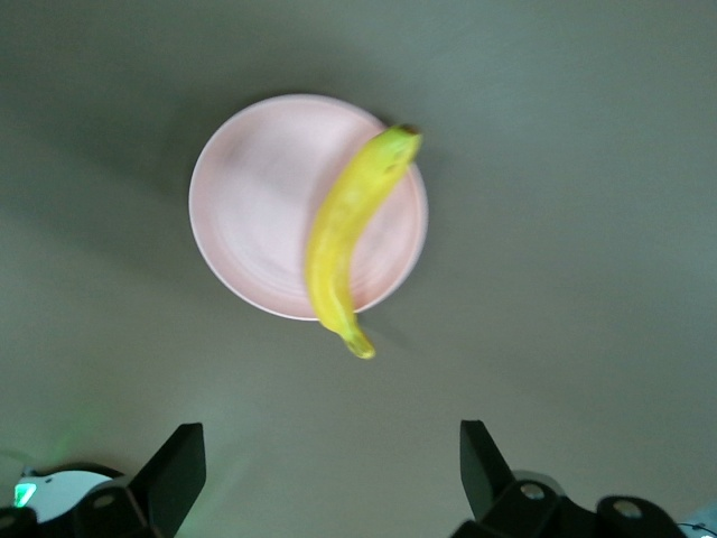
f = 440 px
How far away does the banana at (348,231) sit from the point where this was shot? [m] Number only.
0.342
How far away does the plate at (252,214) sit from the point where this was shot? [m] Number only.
0.377
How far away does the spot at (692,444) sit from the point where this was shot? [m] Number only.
0.494
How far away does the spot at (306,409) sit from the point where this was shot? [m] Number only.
0.486
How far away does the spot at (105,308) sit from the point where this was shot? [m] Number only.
0.434
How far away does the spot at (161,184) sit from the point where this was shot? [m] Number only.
0.376
